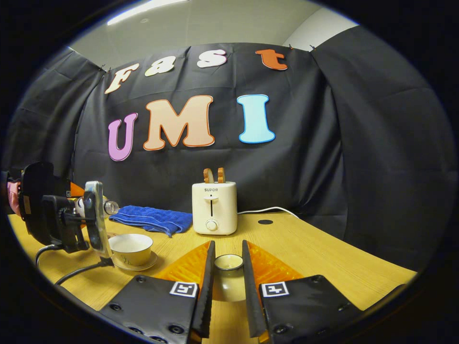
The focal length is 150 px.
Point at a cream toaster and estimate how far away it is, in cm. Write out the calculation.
Location: (214, 208)
Endpoints: (191, 202), (236, 201)
Size in the image = √((236 - 191)² + (202 - 201)²) = 45 px
Physical size ≈ 13.6 cm
Depth = focal length · physical size / size in the image = 150 · 13.6 / 45 = 45.3 cm
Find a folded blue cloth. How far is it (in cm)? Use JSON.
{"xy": [151, 220], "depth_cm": 47.0}
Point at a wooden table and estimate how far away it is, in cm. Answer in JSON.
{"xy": [307, 258], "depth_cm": 25.1}
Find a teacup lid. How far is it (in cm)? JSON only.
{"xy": [229, 267], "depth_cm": 10.9}
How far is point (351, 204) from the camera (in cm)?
50.4
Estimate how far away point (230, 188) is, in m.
0.440
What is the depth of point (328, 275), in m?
0.171
